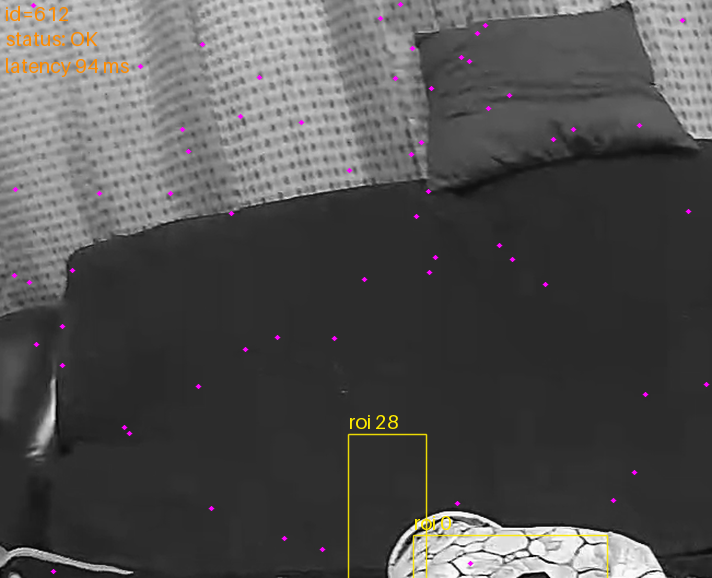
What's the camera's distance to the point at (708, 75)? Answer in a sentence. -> I'd estimate 42.2 inches.
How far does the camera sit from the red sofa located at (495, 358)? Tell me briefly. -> Estimated at 33.8 inches.
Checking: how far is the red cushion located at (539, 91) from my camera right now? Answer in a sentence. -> The red cushion located at (539, 91) sits about 39.6 inches away.
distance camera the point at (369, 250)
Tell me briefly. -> 37.5 inches from the camera.
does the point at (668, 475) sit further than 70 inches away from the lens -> Nope.
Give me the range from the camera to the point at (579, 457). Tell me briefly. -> Depth: 30.1 inches.
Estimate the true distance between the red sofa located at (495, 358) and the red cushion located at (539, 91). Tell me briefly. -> Roughly 17.4 inches in a straight line.
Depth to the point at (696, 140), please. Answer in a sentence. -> I'd say 34.9 inches.
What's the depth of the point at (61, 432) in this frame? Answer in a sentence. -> That's 40.0 inches.
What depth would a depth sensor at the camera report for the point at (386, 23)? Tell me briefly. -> 45.1 inches or so.
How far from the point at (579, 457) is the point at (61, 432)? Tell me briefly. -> approx 31.6 inches
